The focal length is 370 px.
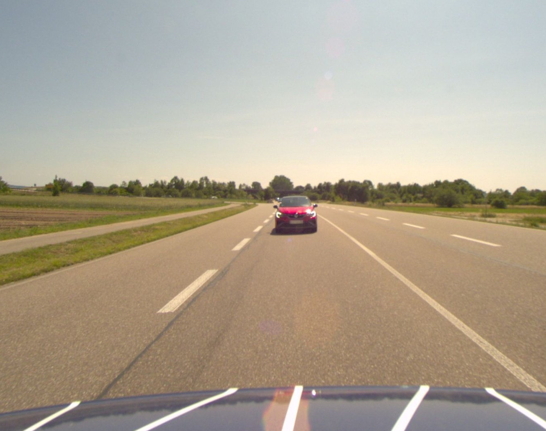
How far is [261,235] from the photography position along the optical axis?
54.4ft

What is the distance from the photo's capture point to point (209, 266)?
9.41m

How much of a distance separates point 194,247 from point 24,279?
558 centimetres

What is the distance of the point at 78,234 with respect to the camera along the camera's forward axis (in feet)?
61.3

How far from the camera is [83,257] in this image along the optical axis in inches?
469

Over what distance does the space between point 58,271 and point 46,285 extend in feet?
4.39

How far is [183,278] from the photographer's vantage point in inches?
326

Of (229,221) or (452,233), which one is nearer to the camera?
(452,233)

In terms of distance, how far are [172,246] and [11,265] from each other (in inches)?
186

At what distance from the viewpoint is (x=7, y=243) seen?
1569 cm

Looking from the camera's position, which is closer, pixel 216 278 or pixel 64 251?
pixel 216 278

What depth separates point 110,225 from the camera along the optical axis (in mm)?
24300

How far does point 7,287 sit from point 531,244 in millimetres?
13392

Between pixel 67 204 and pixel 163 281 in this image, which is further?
pixel 67 204

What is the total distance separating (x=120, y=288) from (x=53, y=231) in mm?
13928

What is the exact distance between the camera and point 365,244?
1208 centimetres

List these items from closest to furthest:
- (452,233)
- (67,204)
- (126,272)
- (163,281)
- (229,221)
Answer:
(163,281)
(126,272)
(452,233)
(229,221)
(67,204)

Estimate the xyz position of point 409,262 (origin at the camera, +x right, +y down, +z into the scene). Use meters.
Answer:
(3.29, 1.13, 8.72)

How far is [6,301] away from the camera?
7038 mm

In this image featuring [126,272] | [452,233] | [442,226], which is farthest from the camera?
[442,226]

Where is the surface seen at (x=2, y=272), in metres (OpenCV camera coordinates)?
(-6.70, 1.40, 9.90)

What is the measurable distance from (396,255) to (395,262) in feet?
3.53

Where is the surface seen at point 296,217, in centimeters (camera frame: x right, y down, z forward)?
(105, 7, 1530)
